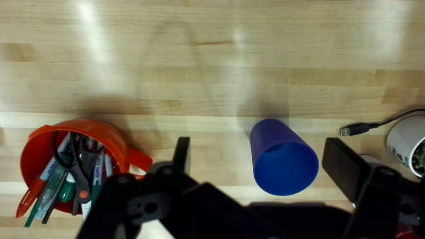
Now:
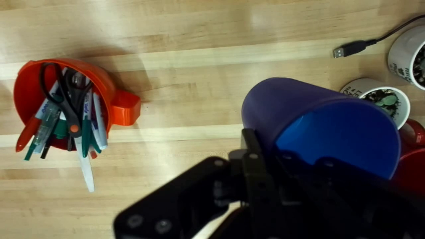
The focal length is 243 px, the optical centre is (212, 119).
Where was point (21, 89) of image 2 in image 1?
[29, 150]
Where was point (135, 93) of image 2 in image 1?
[145, 151]
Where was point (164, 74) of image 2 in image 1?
[177, 136]
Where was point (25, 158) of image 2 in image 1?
[25, 225]
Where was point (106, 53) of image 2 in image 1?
[120, 111]
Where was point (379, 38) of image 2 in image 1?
[380, 122]
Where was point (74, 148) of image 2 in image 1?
[80, 213]
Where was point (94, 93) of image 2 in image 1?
[106, 154]
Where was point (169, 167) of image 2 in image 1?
hidden
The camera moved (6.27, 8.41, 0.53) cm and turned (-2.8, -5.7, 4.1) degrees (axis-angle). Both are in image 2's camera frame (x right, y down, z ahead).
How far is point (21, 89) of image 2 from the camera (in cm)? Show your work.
In image 1: (29, 150)
Lens distortion: small
With the camera's turn undone = (29, 150) rotated by (2.8, 5.7, -4.1) degrees = (67, 148)
Shift in y = 148 − 89 = 59 px
Pixels from centre = 148 − 119 = 29 px
Depth = (focal length × move down − pixels from centre × move ahead) ÷ shift = (243 × 8.41 − 29 × 0.53) ÷ 59 = (2043.63 − 15.37) ÷ 59 = 2028.26 ÷ 59 = 34.4 cm
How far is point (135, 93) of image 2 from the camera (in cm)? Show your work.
In image 1: (145, 151)
Lens distortion: small
With the camera's turn undone = (145, 151) rotated by (2.8, 5.7, -4.1) degrees = (173, 142)
Shift in y = 142 − 93 = 49 px
Pixels from centre = 142 − 119 = 23 px
Depth = (focal length × move down − pixels from centre × move ahead) ÷ shift = (243 × 8.41 − 23 × 0.53) ÷ 49 = (2043.63 − 12.19) ÷ 49 = 2031.44 ÷ 49 = 41.5 cm
